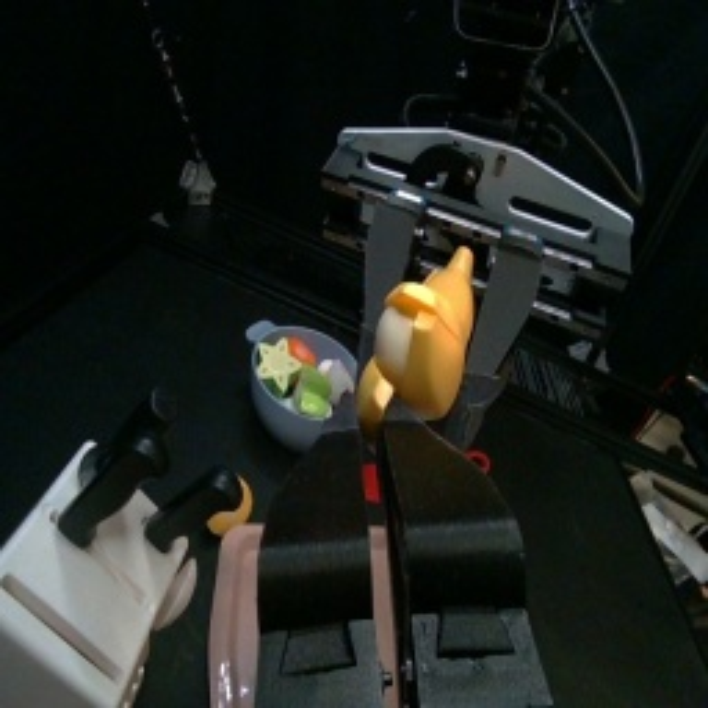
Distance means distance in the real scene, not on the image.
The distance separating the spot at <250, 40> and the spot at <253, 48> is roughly 0.010 m.
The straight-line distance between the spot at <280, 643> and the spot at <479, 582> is 0.033 m.
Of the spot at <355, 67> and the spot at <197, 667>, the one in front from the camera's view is the spot at <197, 667>.
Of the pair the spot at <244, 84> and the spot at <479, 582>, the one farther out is the spot at <244, 84>.
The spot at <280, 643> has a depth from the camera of 0.069 m.
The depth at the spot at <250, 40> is 0.689 m.
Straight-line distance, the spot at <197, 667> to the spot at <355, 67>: 0.653 m.
